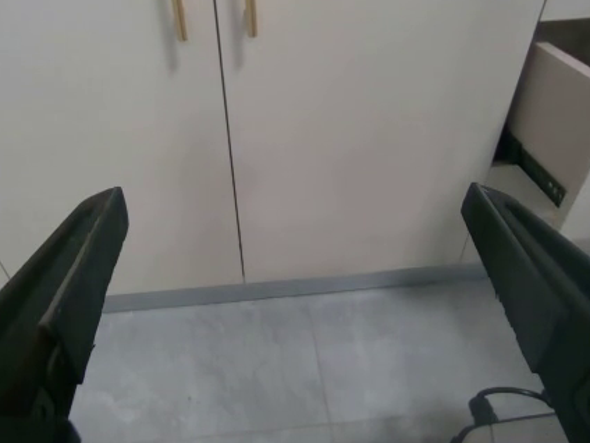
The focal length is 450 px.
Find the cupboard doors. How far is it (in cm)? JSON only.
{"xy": [237, 105], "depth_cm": 61.2}
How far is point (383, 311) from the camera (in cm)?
93.9
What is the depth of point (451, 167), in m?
0.725
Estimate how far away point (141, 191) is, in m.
0.690
